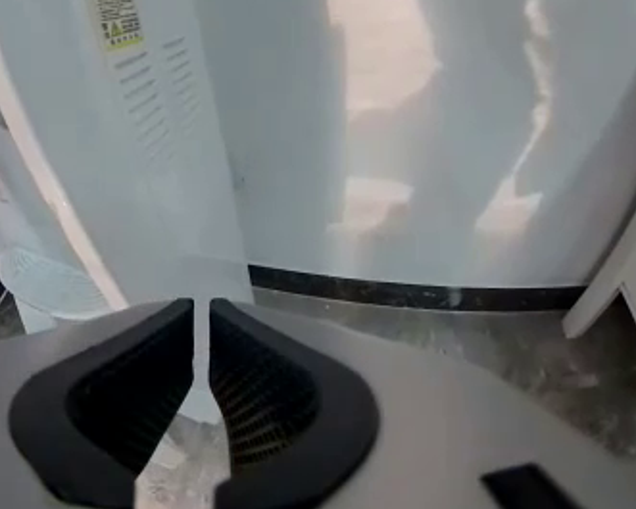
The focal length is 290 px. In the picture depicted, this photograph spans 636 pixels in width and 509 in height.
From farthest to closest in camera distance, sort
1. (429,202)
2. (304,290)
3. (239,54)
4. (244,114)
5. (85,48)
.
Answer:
1. (304,290)
2. (429,202)
3. (244,114)
4. (239,54)
5. (85,48)

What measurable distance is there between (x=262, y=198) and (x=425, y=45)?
36.4cm

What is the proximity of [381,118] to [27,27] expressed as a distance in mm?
437

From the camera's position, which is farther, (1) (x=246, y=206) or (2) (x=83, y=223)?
(1) (x=246, y=206)

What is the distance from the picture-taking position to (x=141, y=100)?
18.3 cm

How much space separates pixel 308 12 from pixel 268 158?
0.785ft

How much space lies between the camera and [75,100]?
0.393 ft

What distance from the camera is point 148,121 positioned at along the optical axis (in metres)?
0.20

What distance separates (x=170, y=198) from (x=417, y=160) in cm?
38.4

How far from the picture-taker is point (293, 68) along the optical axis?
1.176 feet

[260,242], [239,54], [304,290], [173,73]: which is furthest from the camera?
[304,290]

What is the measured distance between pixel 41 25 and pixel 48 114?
0.06m

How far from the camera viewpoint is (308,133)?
1.426 feet

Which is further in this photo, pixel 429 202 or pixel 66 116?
pixel 429 202

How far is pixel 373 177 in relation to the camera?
493 millimetres

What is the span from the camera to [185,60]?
0.23 meters

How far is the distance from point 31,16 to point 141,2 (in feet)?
0.39

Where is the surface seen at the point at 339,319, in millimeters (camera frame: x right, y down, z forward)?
(49, 146, 699)

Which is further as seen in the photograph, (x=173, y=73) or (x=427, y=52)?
(x=427, y=52)

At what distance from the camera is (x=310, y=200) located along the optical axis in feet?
1.74

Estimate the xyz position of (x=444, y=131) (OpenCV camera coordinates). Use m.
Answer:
(0.202, -0.171, 0.431)

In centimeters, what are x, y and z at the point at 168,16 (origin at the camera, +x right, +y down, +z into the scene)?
(-12.9, -22.8, 18.8)

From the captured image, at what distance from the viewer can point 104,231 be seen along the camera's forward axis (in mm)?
177
